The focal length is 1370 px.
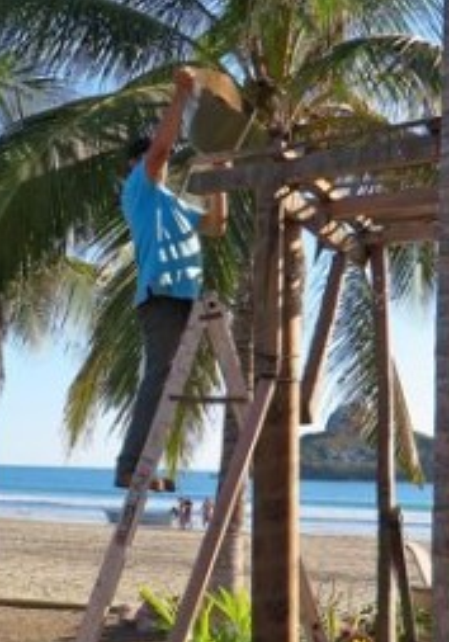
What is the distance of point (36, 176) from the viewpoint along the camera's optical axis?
10.8 metres

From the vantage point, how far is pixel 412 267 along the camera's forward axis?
12980 millimetres

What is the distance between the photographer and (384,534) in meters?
7.27

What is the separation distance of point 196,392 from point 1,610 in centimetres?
417

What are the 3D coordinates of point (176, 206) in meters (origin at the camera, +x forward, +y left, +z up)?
(5.30, 0.19, 0.44)

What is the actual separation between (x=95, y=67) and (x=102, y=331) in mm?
2241

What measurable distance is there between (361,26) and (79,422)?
5.07 m

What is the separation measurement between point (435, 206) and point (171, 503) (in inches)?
1961

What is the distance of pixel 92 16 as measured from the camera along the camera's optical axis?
10.3 metres

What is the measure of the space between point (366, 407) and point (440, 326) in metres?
7.89

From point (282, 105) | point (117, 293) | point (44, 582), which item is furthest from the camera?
point (44, 582)

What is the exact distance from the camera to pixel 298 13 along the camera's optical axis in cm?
938

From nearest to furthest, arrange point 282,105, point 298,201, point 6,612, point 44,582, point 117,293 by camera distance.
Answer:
point 298,201 < point 282,105 < point 117,293 < point 6,612 < point 44,582

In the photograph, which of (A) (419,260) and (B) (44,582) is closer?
(A) (419,260)

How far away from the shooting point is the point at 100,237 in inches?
456

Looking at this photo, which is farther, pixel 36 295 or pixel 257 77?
pixel 36 295

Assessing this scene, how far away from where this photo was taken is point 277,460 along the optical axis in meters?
6.07

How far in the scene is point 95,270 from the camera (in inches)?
594

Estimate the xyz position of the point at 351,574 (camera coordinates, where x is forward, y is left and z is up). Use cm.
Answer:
(2690, -243, -488)

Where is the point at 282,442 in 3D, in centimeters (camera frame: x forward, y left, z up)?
(610, -25, -53)

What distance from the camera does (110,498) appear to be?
229 ft

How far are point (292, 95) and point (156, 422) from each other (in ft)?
16.4
